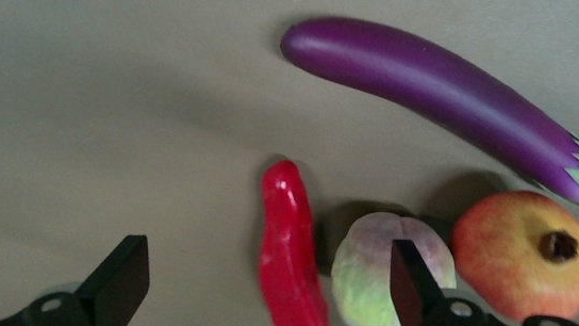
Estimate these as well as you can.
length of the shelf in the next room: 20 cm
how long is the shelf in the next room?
the shelf in the next room is 20 cm long.
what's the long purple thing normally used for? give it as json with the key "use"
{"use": "cooking and eating"}
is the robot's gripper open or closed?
open
Please report the distance between the fingertips and the chili pepper at (290, 254). Give it in inches.
3.9
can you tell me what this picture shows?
a robot gripper over a pale surface with a purple eggplant, a red pepper, a pomegranate and a round pinkish-green fruit that looks like a peach.
